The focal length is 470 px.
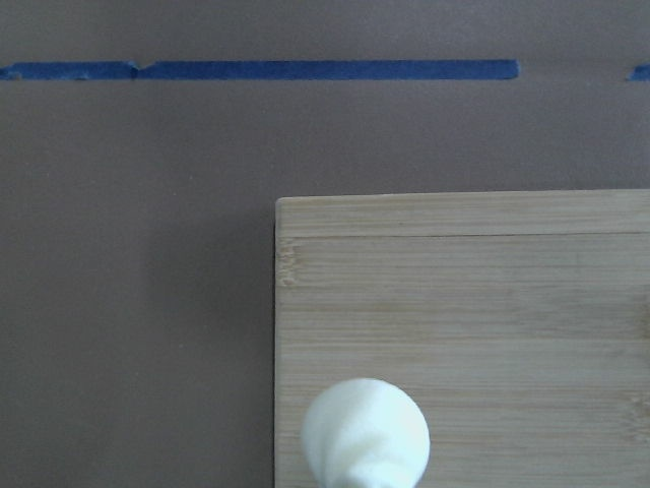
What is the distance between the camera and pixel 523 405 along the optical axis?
0.206 meters

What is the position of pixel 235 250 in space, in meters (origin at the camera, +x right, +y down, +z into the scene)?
(-0.047, 0.004, 0.240)

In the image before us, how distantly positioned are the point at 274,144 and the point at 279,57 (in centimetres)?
4.6

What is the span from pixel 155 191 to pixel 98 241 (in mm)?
40

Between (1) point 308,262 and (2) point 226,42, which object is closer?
(1) point 308,262

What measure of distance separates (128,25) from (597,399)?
29.5 cm

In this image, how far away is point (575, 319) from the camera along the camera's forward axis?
0.207 m

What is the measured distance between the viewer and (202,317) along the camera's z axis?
0.784 ft

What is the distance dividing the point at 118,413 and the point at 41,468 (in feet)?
0.164

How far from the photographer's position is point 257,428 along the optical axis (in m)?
0.232

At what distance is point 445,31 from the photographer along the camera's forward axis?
0.238 metres

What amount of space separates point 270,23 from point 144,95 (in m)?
0.076

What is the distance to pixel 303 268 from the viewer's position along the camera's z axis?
0.717ft

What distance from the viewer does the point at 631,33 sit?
0.231 metres

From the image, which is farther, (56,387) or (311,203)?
(56,387)

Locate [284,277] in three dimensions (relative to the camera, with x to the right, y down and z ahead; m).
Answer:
(-0.019, 0.016, 0.219)

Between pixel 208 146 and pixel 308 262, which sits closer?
pixel 308 262

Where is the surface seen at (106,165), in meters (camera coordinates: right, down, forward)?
(-0.116, -0.041, 0.248)

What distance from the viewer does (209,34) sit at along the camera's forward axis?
248 mm

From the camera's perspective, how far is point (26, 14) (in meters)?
0.257

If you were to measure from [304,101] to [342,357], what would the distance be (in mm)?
130
